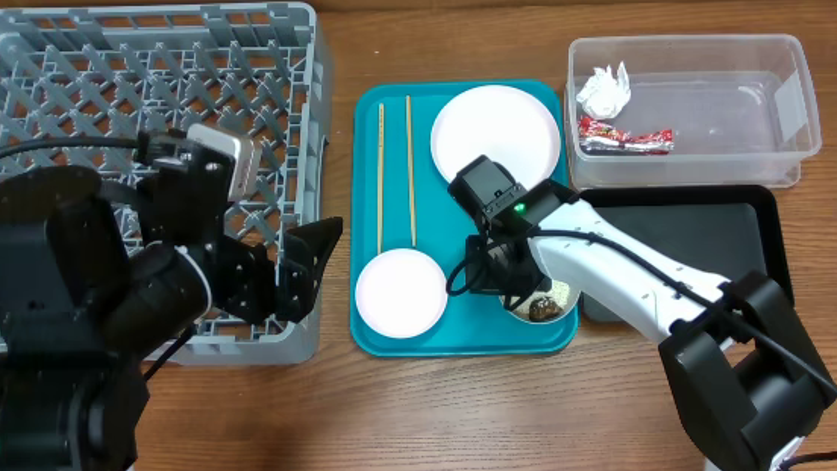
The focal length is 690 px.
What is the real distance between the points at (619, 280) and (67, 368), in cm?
37.3
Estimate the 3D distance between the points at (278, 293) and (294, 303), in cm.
1.5
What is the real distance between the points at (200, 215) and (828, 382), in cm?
44.8
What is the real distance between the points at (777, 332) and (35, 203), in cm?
45.5
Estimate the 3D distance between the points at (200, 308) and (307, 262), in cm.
7.4
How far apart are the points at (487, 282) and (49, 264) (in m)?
0.520
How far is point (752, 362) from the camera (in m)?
0.500
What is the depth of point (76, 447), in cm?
32.6
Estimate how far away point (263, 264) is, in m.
0.456
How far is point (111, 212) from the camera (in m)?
0.380
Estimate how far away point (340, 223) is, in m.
0.531
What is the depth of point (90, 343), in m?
0.368
